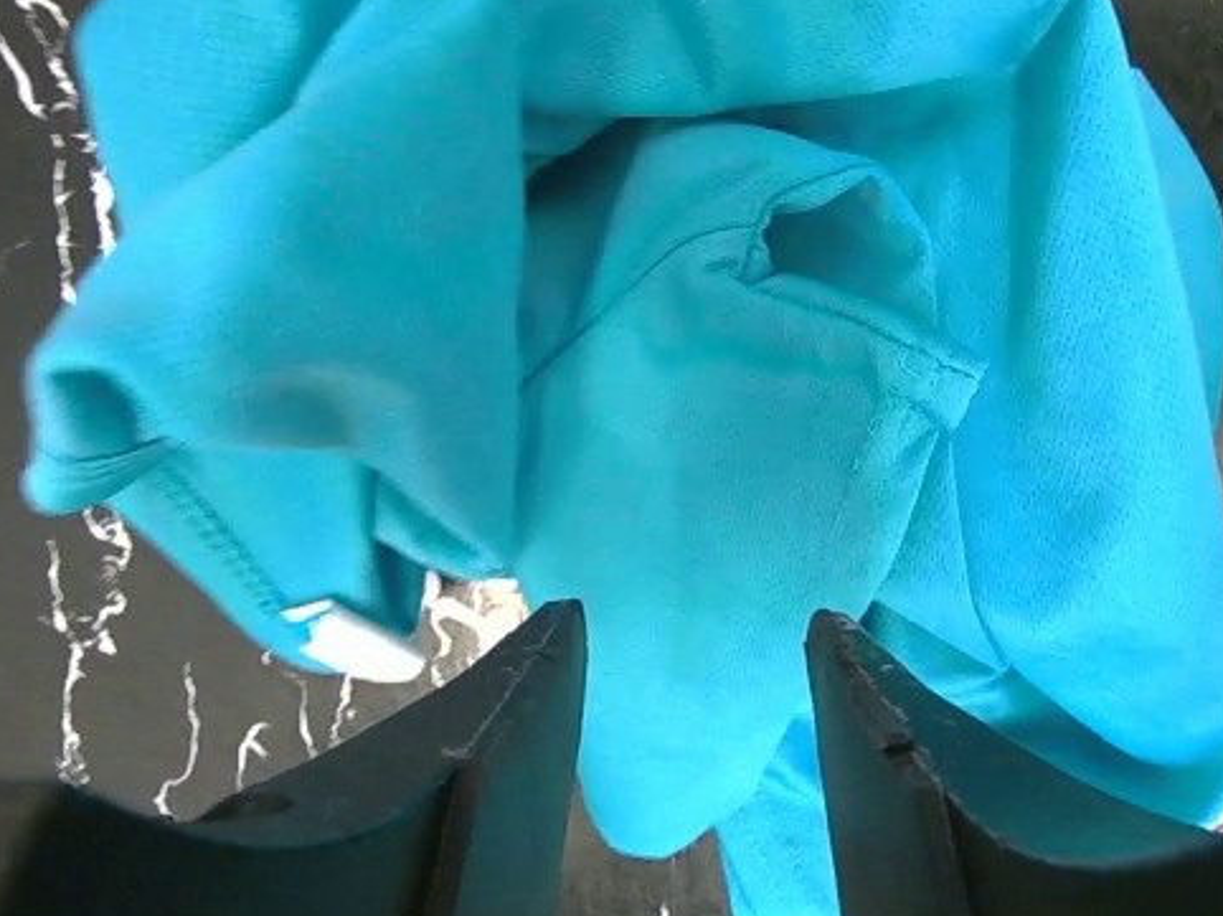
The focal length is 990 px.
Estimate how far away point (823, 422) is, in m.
0.18
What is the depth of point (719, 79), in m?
0.18
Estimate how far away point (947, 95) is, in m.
0.19
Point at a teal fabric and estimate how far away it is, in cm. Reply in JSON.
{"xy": [686, 260], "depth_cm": 17.2}
